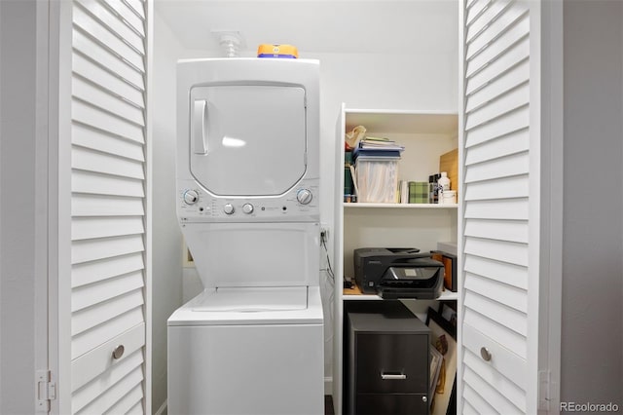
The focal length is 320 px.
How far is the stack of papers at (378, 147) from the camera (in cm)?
184.9
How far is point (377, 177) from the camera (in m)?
1.88
